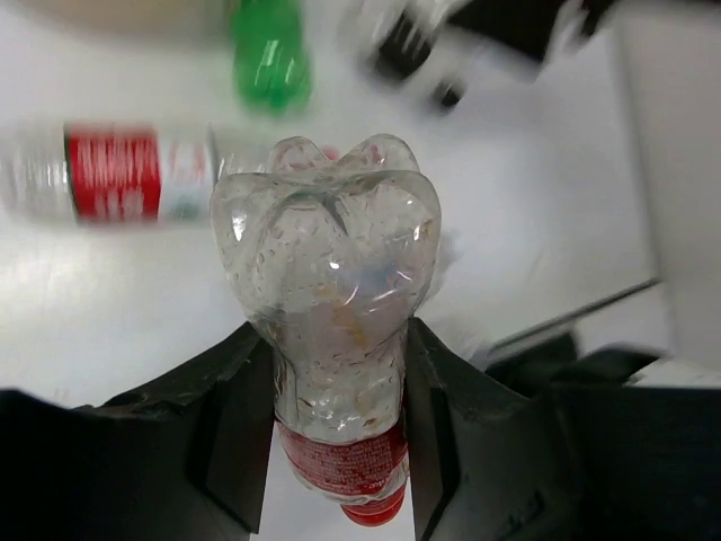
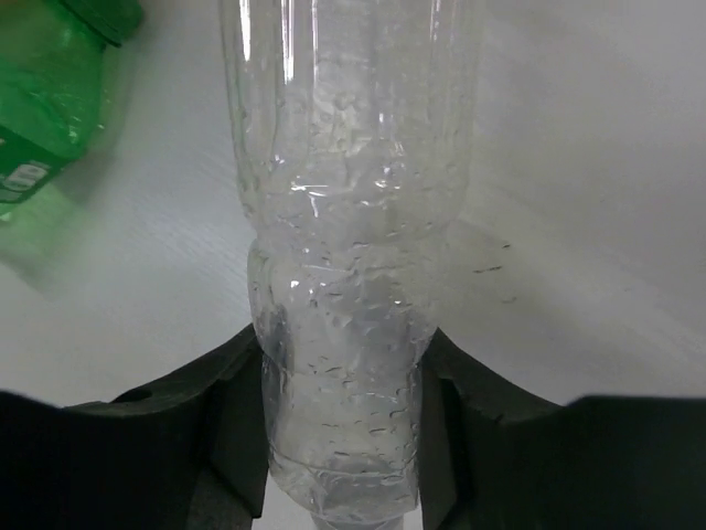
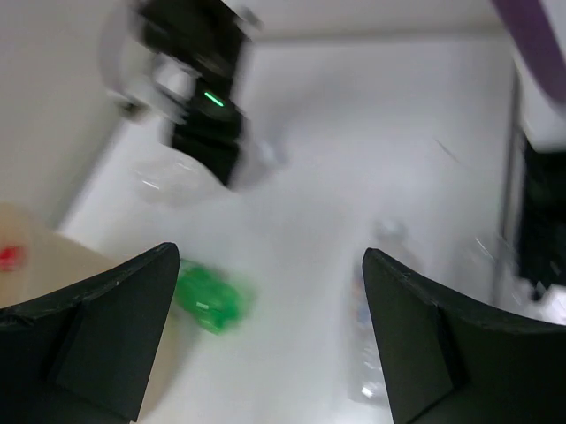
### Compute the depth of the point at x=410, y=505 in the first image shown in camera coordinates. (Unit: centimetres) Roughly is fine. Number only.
43

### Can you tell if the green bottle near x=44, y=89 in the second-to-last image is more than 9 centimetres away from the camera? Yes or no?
yes

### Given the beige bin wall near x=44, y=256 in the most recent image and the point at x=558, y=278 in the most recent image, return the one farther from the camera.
point at x=558, y=278 in the most recent image

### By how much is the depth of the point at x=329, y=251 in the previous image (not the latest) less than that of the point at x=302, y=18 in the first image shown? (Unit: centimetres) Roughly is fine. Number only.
24

